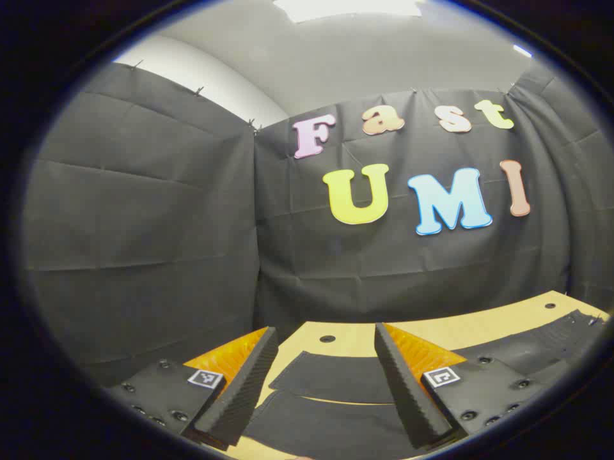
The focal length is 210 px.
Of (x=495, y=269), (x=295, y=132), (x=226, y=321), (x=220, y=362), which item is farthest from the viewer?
(x=295, y=132)

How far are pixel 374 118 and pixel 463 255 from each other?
1072 millimetres

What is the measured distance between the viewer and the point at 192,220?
1032 millimetres

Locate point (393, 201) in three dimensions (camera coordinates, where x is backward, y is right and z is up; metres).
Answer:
(-1.010, 0.459, 0.175)

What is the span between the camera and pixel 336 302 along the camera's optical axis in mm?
1129

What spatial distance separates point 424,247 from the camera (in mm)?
907

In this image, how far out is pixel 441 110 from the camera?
851 mm

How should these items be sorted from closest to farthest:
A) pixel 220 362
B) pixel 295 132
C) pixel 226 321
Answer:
pixel 220 362 < pixel 226 321 < pixel 295 132

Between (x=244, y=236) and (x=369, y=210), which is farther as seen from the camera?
(x=244, y=236)

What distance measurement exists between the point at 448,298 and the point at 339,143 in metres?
1.22

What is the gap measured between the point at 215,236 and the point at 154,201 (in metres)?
0.47

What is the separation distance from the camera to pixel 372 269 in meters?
1.04

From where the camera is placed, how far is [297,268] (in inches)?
51.16

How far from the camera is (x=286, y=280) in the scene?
1.34 metres

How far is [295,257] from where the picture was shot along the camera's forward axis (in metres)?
1.31

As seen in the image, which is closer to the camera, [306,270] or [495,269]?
[495,269]

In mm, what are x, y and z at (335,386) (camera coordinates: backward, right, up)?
(-364, 59, -442)

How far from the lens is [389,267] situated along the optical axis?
99.2 centimetres

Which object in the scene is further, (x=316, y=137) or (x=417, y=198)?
(x=316, y=137)

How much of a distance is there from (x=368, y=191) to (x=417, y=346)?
3.537ft

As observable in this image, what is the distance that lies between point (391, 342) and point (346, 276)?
41.22 inches

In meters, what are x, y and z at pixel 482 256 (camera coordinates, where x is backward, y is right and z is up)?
(-0.736, 0.872, -0.148)

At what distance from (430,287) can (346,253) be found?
51.2cm
